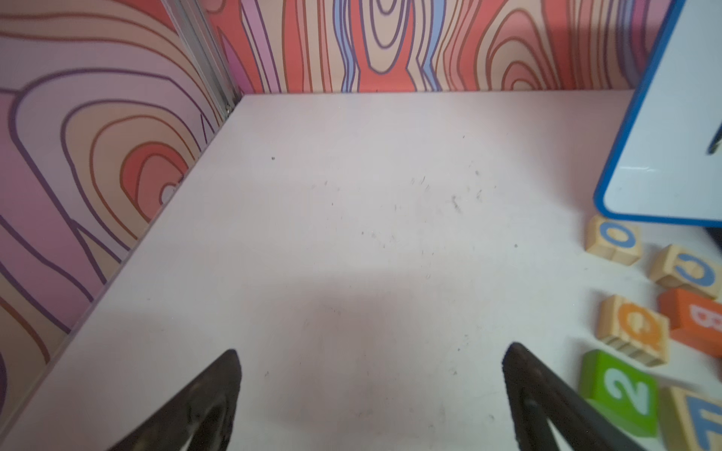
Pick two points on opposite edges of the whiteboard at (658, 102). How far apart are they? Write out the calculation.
Real size ~ 12.7 cm
Edge pixels: (658, 36), (658, 221)
Size in pixels = 221 - 36 = 185 px
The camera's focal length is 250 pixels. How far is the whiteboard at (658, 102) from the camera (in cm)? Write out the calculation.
Distance = focal length * real size / size in pixels = 250 * 12.7 / 185 = 17.2 cm
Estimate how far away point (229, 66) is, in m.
0.419
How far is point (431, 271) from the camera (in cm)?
21.1
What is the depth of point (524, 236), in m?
0.224
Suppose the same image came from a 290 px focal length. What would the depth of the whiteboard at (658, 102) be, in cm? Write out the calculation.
Distance = focal length * real size / size in pixels = 290 * 12.7 / 185 = 19.9 cm
